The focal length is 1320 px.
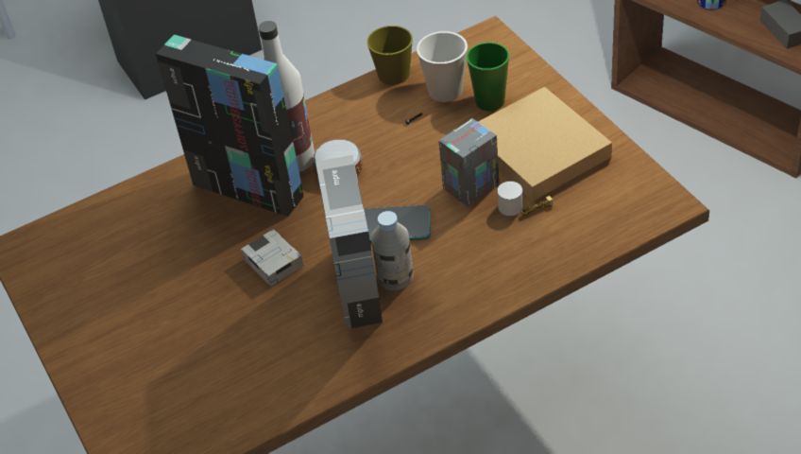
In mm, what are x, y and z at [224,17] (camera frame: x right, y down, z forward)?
(-476, -565, 3553)

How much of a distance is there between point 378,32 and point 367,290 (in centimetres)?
64.4

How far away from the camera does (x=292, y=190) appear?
7.437 feet

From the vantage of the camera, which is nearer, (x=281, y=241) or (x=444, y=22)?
(x=281, y=241)

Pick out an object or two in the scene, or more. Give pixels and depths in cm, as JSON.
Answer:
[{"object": "cup", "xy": [443, 64], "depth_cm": 237.0}]

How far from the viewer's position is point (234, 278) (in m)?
2.195

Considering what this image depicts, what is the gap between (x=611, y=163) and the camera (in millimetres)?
2303

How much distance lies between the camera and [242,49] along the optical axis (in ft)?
11.982

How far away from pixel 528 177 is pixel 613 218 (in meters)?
0.160

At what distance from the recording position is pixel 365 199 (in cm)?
229.6

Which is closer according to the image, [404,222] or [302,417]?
[302,417]

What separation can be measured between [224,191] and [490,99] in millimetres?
511

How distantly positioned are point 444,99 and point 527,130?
199mm

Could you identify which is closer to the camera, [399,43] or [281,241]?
[281,241]

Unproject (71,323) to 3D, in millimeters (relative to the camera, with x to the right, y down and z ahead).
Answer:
(-541, 157, 2160)

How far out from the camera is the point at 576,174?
2.283 meters

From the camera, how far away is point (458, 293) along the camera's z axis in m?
2.129

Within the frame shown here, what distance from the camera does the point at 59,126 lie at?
11.637ft
